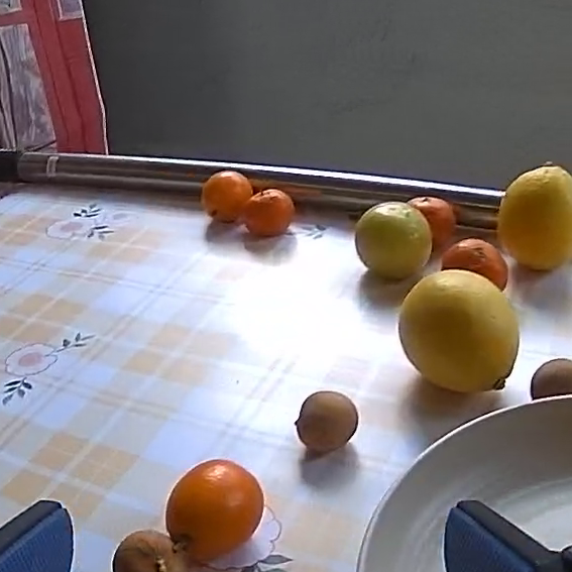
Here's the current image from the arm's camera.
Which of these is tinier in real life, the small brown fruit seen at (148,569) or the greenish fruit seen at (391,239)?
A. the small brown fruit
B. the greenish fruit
A. the small brown fruit
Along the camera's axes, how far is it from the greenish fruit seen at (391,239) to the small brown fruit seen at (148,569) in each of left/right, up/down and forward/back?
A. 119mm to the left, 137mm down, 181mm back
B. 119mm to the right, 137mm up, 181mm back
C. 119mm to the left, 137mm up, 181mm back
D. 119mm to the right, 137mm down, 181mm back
A. 119mm to the left, 137mm down, 181mm back
